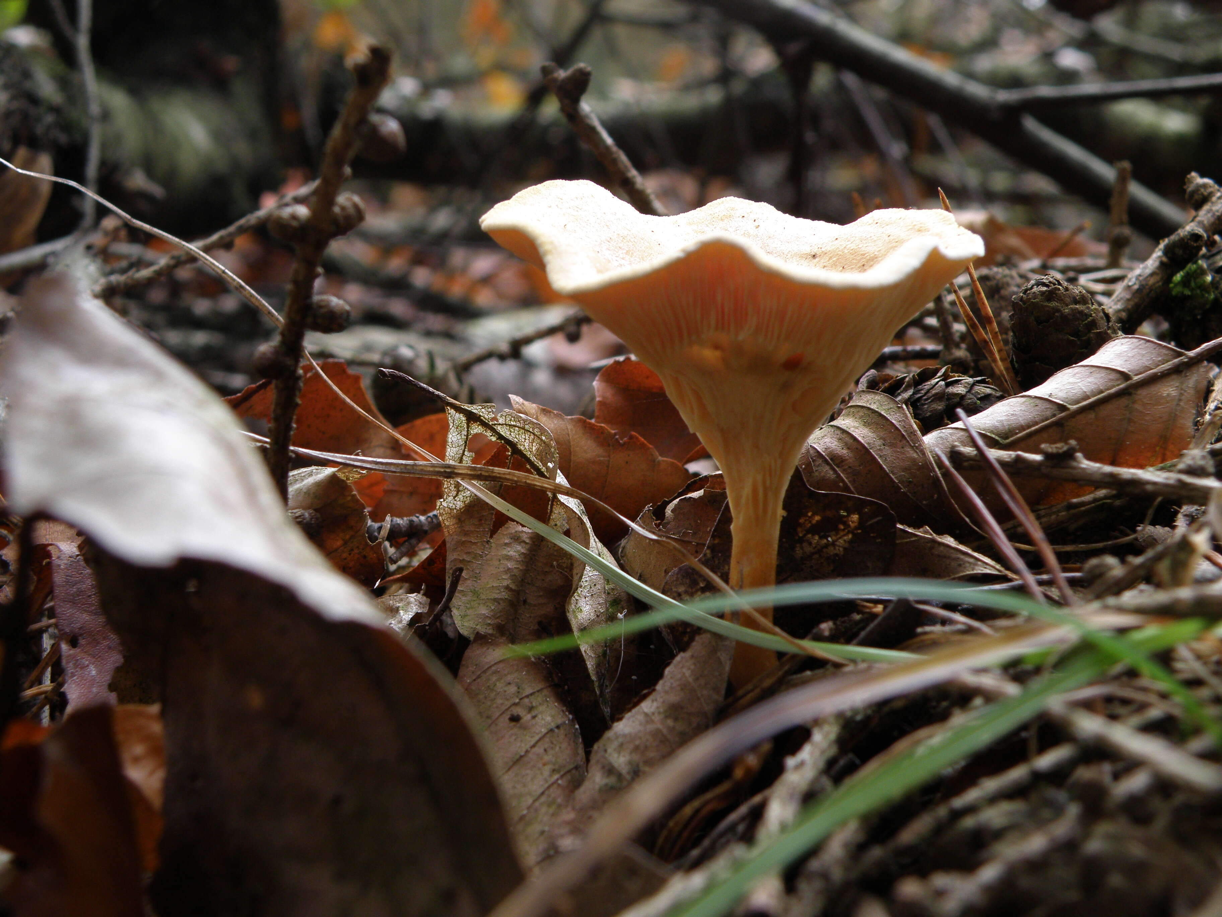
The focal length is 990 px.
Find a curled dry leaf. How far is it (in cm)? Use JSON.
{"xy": [526, 610], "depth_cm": 10.8}
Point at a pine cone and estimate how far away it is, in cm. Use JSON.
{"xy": [935, 394], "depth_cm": 12.1}
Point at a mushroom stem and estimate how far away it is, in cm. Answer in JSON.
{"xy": [753, 562], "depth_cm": 10.0}
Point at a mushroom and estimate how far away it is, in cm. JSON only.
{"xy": [741, 320], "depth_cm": 8.7}
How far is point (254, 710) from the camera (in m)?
0.078
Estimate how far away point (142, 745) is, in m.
0.084
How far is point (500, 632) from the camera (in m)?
0.104
